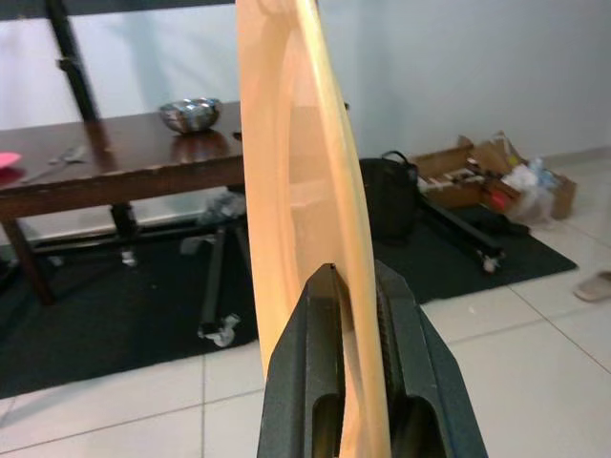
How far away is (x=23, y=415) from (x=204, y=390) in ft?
1.547

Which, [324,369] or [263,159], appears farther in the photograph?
[263,159]

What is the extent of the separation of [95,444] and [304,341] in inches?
44.14

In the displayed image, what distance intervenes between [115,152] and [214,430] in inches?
27.74

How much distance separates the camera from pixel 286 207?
0.173 meters

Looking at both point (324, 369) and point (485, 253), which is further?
point (485, 253)

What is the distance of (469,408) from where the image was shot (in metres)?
0.064

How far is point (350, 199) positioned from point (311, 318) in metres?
0.025

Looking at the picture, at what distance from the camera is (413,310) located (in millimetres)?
79

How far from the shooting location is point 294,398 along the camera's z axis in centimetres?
6.5

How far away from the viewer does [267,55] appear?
15.1cm

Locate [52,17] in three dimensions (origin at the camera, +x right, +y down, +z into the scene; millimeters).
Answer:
(-823, -664, 1255)

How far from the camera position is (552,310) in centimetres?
115.6

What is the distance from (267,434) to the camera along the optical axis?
6.2 cm

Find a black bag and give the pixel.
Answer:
[391,196]

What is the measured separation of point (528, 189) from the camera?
1532mm

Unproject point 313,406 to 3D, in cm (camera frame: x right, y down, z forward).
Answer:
(0.1, 3.0, 6.4)

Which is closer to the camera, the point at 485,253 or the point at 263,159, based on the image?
the point at 263,159
